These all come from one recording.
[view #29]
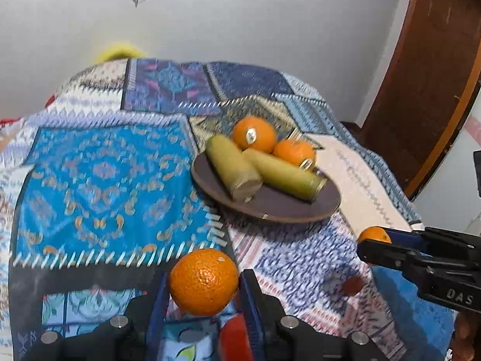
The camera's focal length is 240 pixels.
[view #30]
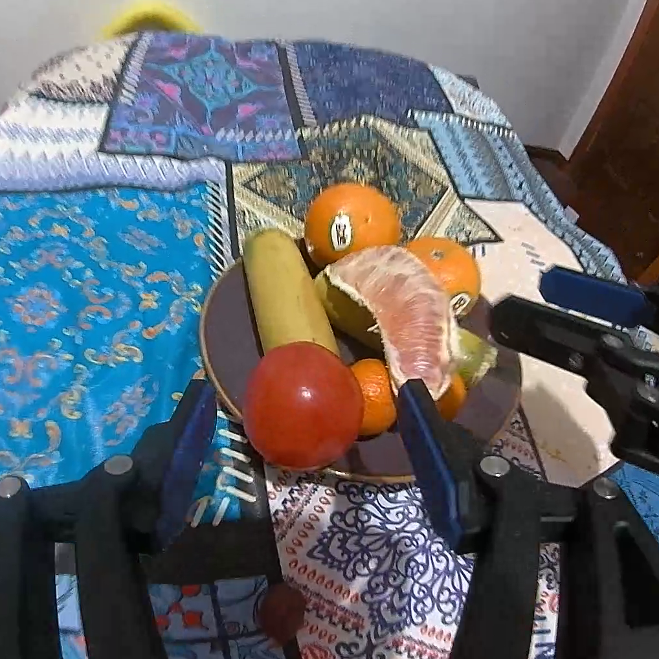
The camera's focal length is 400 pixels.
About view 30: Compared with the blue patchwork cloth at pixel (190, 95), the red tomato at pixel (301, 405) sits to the right in the photo.
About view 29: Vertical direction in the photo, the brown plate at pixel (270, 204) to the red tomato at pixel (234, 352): down.
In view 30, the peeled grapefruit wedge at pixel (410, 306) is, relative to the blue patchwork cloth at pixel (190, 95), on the right.
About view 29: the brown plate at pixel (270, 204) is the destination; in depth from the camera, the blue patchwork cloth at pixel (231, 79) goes closer
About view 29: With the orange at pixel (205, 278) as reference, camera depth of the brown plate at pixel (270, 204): farther.
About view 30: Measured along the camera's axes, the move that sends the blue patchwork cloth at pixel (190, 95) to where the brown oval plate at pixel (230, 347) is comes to 8.4 cm to the right, 23.5 cm down and 17.0 cm back.
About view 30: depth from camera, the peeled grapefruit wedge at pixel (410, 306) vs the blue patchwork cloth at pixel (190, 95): closer
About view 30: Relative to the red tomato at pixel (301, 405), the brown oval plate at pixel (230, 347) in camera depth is farther.
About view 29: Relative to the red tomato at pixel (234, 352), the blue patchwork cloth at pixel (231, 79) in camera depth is farther.
